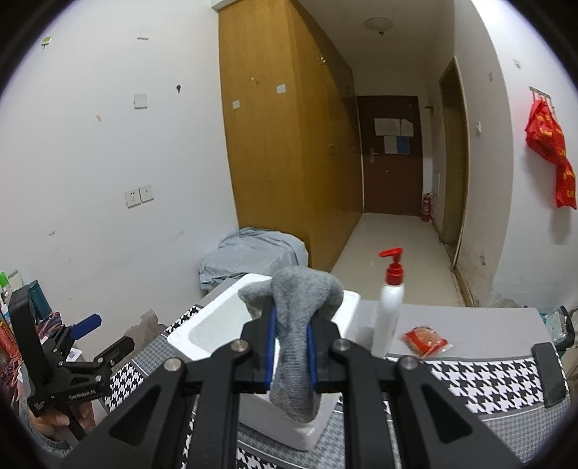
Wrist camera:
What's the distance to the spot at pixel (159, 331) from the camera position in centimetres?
About 110 cm
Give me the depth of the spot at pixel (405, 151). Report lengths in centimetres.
About 302 cm
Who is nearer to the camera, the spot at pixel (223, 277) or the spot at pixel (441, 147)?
The spot at pixel (223, 277)
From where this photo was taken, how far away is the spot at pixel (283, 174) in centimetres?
About 139 cm
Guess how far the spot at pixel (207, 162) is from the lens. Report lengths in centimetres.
About 135 cm
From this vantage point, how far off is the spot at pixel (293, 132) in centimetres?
About 124 cm
